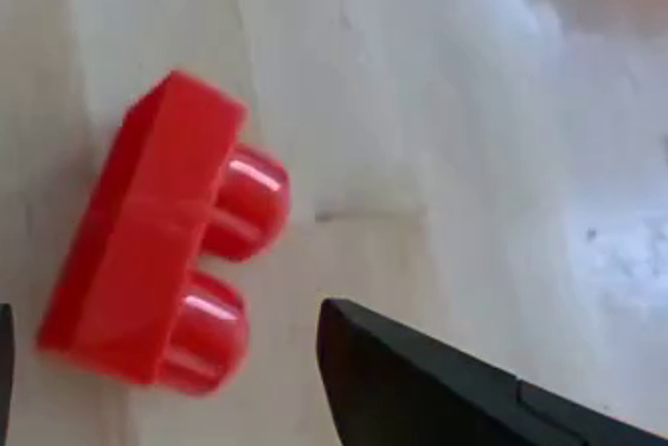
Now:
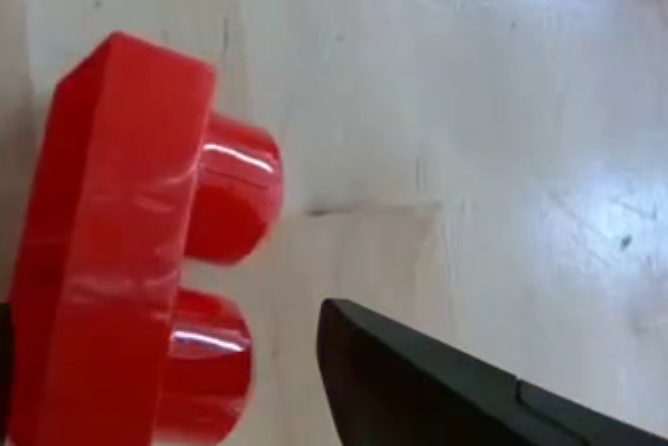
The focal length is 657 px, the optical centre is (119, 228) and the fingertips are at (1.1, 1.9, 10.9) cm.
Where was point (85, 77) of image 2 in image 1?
[144, 109]
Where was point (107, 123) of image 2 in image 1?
[157, 143]
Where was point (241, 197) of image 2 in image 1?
[254, 208]
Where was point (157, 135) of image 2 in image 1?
[190, 158]
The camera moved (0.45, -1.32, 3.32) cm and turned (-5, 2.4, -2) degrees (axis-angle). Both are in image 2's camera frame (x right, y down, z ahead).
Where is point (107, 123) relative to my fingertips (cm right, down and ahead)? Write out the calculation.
Same point in image 1: (157, 143)
Lens distortion: small
With the camera's turn undone = (157, 143) rotated by (5, -2.4, 2) degrees = (134, 85)
Shift in y = 85 - 123 = -38 px
Pixels from centre = 85 - 228 = -143 px
Depth = (focal length × move down - pixels from centre × move ahead) / shift = (657 × (-1.32) - (-143) × 3.32) / (-38) = (-867.24 - (-474.76)) / (-38) = -392.48 / (-38) = 10.3 cm
Right of the camera = (x - centre x) × depth / focal length = (107 - 119) × 10.3 / 657 = -0.2 cm
Down from the camera = (y - centre y) × depth / focal length = (123 - 228) × 10.3 / 657 = -1.6 cm
From the fingertips = (right, down, depth) - fingertips = (-0.2, -1.6, 10.3) - (1.1, 1.9, 10.9) = (-1.3, -3.5, -0.6) cm
Is that point where the fingertips would close? no
